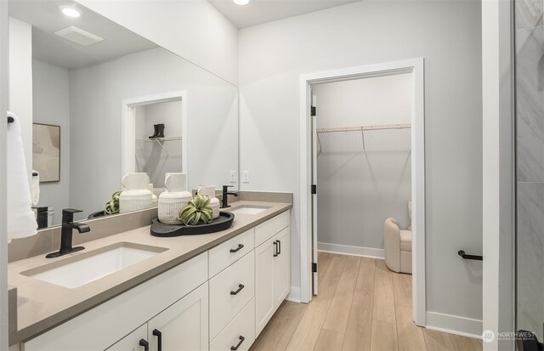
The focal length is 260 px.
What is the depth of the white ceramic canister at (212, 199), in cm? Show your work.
Endpoints: (199, 186), (219, 216)
Physical size ≈ 24.6 cm
Size in the image = sqrt((219 - 199)^2 + (216 - 186)^2) = 36 px
Distance = focal length * physical size / size in the image = 260 * 24.6 / 36 = 177.7 cm
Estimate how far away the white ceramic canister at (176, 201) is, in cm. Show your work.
Endpoints: (183, 172), (166, 223)
Physical size ≈ 31.9 cm
Size in the image = sqrt((183 - 166)^2 + (223 - 172)^2) = 54 px
Distance = focal length * physical size / size in the image = 260 * 31.9 / 54 = 153.6 cm
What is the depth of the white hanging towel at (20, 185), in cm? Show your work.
Endpoints: (13, 113), (15, 239)
Physical size ≈ 29.5 cm
Size in the image = sqrt((15 - 13)^2 + (239 - 113)^2) = 126 px
Distance = focal length * physical size / size in the image = 260 * 29.5 / 126 = 60.9 cm
